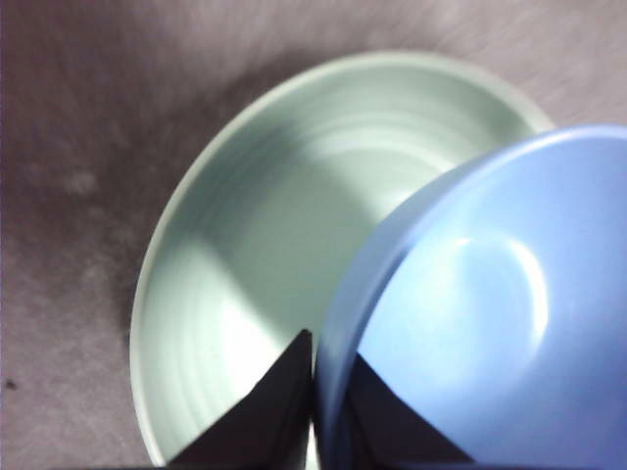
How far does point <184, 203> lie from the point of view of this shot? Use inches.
The z-distance from the camera to point <184, 203> is 5.7 inches.

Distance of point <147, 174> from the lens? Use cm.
The estimated depth of point <147, 174> from the camera is 15.8 centimetres.

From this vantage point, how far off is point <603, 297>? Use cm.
Relative to the camera, point <603, 297> sits at a depth of 15.8 centimetres.

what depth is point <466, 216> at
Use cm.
Point <466, 216> has a depth from the camera of 14.9 centimetres.

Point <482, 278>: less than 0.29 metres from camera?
yes

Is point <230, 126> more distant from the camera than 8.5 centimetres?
yes

